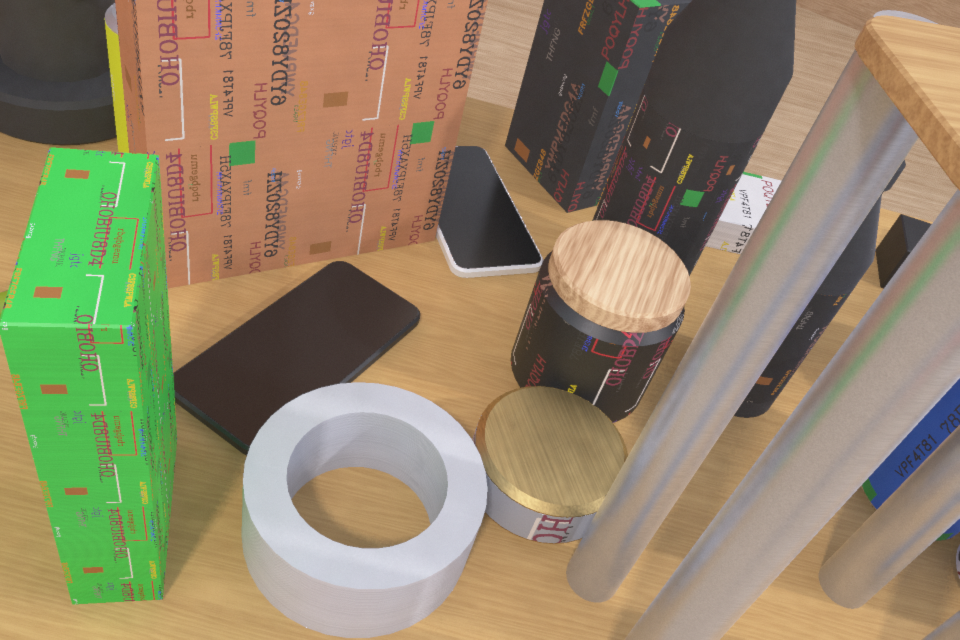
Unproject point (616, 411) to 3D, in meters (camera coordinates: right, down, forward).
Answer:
(0.081, 0.054, 0.511)

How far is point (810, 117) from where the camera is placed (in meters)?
2.89

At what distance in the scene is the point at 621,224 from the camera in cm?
50.7

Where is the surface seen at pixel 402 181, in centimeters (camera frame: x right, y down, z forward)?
(-5.0, -8.9, 55.6)

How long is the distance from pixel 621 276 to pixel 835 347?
0.773ft

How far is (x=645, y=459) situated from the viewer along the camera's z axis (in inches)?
14.38

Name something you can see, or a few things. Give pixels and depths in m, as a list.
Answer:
- phone [482, 221]: 0.626 m

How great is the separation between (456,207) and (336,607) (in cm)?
32.8

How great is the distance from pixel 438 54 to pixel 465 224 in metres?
0.15

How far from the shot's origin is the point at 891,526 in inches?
16.79

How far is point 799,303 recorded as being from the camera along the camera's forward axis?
0.29 meters

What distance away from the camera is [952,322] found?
20.7cm

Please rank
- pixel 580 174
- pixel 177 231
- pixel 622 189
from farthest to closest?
pixel 580 174 > pixel 622 189 > pixel 177 231

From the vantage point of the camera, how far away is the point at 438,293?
57.6 centimetres

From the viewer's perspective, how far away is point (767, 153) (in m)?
2.67

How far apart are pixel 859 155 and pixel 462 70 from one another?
0.31 meters

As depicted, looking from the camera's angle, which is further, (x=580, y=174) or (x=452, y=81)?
(x=580, y=174)

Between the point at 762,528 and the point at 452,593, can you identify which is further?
the point at 452,593
